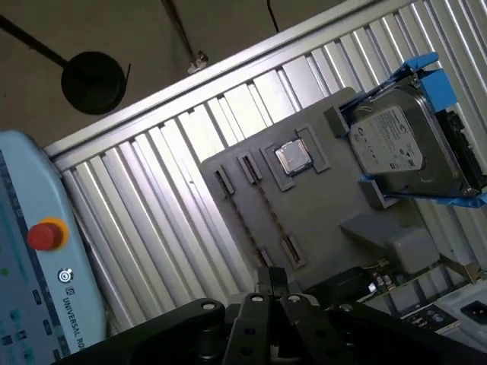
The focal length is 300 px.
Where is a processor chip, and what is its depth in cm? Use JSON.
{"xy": [293, 155], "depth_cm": 34.8}
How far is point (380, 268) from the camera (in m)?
0.32
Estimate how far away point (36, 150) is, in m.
0.33
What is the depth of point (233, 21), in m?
1.17
